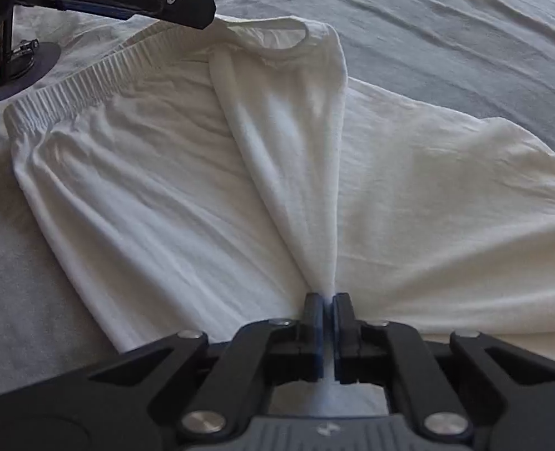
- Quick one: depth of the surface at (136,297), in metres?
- About 0.157 metres
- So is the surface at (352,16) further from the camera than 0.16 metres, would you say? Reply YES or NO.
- YES
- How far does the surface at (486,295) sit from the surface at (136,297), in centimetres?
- About 13.5 centimetres
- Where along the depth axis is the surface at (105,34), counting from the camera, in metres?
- About 0.303 metres
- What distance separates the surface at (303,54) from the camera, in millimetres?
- About 205 millimetres
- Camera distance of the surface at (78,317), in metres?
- About 0.161 metres
